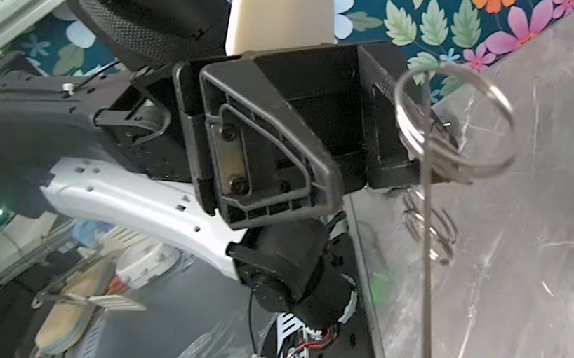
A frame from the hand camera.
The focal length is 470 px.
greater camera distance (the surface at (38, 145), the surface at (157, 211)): the surface at (157, 211)
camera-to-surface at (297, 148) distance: 0.167 m
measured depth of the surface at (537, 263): 0.410 m
